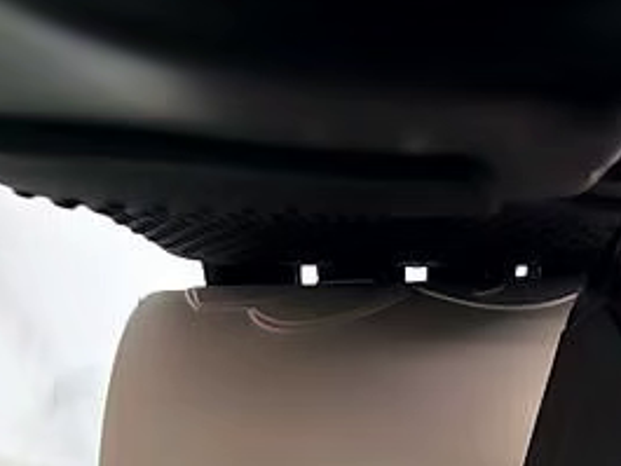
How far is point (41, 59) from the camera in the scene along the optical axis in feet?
0.190

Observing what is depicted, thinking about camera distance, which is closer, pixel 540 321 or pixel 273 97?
pixel 273 97

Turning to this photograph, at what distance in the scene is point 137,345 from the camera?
0.097 metres

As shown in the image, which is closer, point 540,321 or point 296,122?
point 296,122

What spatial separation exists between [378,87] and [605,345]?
0.030 meters

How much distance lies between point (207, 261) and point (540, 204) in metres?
0.051

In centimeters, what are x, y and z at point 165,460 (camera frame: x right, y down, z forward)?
(-1.9, 2.9, 9.0)

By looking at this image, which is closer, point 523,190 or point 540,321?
point 523,190

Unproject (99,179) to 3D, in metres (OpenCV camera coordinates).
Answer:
(-0.018, -0.004, 0.067)

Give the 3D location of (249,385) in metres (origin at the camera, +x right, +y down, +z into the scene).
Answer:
(-0.008, 0.020, 0.092)

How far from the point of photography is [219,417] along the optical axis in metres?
0.091

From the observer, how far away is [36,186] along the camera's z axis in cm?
7.0

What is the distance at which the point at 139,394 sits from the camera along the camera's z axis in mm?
93

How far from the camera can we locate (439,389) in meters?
0.089

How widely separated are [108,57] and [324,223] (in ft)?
0.112

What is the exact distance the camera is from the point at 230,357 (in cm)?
9.4

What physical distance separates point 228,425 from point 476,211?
45 millimetres

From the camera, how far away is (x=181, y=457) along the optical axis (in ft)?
0.294

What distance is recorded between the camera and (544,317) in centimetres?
9.1

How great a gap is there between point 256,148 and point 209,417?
1.71 inches
